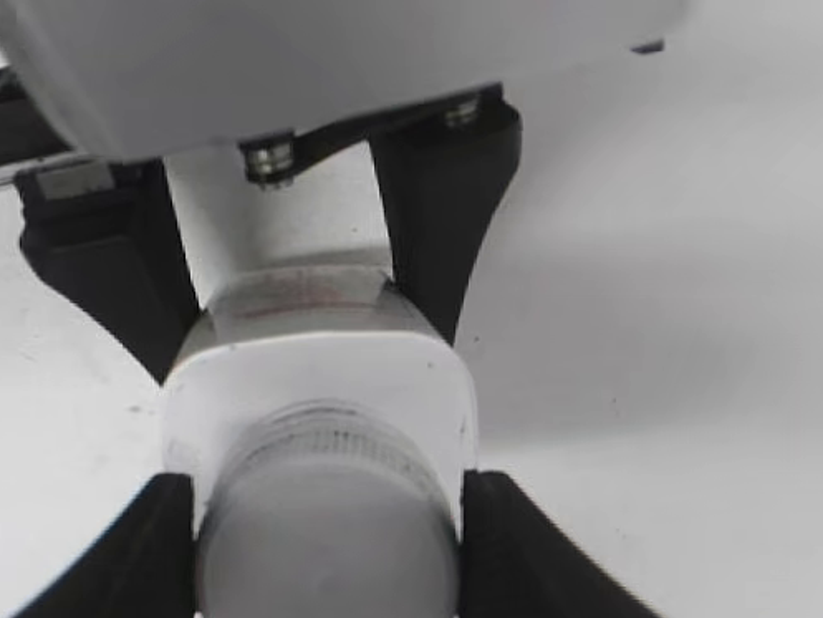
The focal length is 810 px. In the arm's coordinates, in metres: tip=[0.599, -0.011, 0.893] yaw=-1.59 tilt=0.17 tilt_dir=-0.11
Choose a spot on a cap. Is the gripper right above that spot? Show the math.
Cap: at (327, 579)
Spot straight below the gripper: (330, 536)
Gap right in the picture ~ -0.001 m
Gap up in the picture ~ -0.002 m
Picture right, in the arm's axes = (cos(yaw), sin(yaw)) = (cos(-1.59), sin(-1.59)) = (-0.019, -1.000)
Picture up, in the arm's axes = (-sin(yaw), cos(yaw)) = (1.000, -0.019)
Move = gap right * picture right + gap up * picture up = -0.001 * (-0.019, -1.000) + (-0.002) * (1.000, -0.019) = (-0.002, 0.001) m
Target = tip + move = (0.599, -0.011) + (-0.002, 0.001) = (0.597, -0.010) m
Length of the move = sqrt((-0.002)**2 + 0.001**2) = 0.002 m
Lined up (within 0.02 m)? 0.002 < 0.02, so yes
